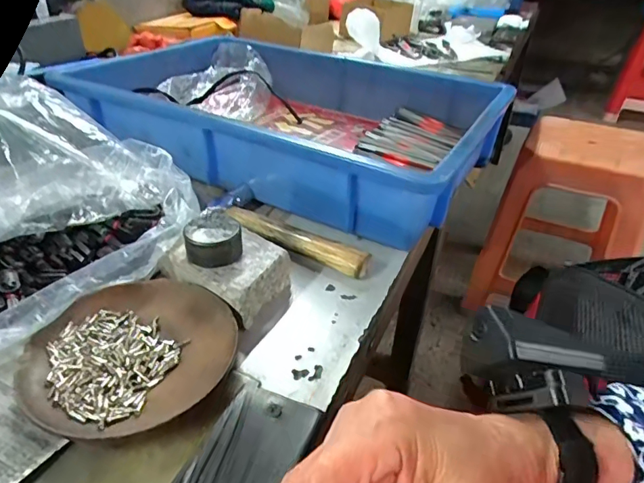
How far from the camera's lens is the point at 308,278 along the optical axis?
0.359 m

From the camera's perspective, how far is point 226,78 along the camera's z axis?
65.3cm

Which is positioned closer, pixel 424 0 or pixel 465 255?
pixel 424 0

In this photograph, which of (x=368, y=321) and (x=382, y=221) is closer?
(x=368, y=321)

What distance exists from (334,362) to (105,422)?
0.128 meters

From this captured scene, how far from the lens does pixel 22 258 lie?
0.346 metres

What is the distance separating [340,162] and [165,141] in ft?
0.634

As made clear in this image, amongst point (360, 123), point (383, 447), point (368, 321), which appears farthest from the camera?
point (360, 123)

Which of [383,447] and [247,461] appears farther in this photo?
[247,461]

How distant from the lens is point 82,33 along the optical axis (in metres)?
0.660

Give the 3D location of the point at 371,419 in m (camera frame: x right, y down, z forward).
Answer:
(0.017, 0.062, 0.165)

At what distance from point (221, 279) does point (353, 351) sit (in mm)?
96

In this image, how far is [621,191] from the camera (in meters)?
1.034

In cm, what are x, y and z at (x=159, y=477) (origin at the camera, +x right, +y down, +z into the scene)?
(-7.7, 11.2, 22.5)

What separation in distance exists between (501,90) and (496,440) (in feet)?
1.480

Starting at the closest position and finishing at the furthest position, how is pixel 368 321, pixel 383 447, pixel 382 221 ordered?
pixel 383 447 → pixel 368 321 → pixel 382 221

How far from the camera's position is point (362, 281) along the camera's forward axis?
35.6 cm

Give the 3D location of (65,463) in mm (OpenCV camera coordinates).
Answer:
(-123, 107, 229)

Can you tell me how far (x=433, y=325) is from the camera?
52.17 inches

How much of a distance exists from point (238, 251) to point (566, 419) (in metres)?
0.213

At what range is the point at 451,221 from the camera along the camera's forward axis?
158.9 cm

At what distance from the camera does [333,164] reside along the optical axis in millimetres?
363

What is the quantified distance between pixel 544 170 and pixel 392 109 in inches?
23.76
